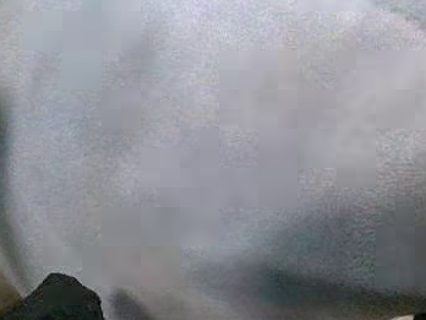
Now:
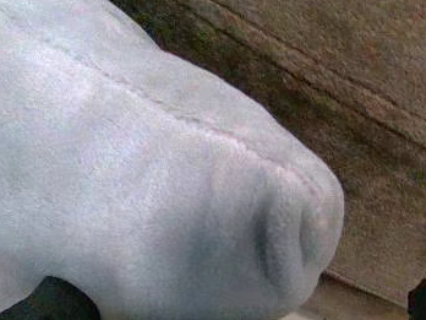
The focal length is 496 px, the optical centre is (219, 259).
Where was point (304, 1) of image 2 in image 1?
out of view
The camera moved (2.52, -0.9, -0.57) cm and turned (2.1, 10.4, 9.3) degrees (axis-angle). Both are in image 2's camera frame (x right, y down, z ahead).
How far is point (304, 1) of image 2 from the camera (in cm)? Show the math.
Match in image 1: out of view, so can't triangulate
Estimated depth ~ 12.4 cm
